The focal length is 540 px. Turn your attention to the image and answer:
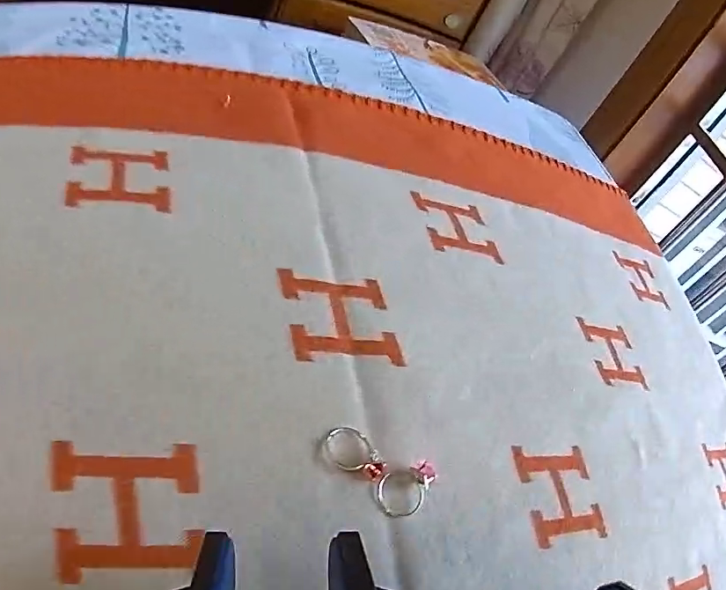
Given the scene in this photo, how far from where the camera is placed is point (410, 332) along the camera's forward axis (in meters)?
0.229

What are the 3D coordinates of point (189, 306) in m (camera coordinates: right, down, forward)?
(-0.063, 0.003, 0.192)

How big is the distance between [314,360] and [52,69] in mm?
231

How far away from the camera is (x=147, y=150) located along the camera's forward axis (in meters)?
0.238

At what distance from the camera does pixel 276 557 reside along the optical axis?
148 mm

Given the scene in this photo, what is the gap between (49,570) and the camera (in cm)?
11.7

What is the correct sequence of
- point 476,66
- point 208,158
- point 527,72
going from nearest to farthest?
point 208,158, point 476,66, point 527,72

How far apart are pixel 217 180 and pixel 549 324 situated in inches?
7.12

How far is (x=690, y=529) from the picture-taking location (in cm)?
23.9

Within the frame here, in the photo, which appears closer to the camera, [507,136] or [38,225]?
[38,225]

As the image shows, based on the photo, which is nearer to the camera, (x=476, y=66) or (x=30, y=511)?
(x=30, y=511)

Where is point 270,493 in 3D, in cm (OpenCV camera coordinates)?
(-2.9, 6.2, 16.0)

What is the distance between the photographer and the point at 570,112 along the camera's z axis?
35.34 inches

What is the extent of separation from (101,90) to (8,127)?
0.190 feet

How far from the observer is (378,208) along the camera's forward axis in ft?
0.902

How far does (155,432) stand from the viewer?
0.516 ft

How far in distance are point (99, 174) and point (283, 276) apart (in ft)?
0.314

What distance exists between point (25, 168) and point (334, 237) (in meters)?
0.144

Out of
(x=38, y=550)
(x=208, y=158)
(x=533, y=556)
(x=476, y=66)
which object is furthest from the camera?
(x=476, y=66)

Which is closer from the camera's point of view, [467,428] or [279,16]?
[467,428]

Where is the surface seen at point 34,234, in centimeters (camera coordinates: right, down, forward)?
(-12.6, -3.0, 18.5)

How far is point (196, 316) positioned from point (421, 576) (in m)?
0.122

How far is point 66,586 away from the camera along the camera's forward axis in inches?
4.59
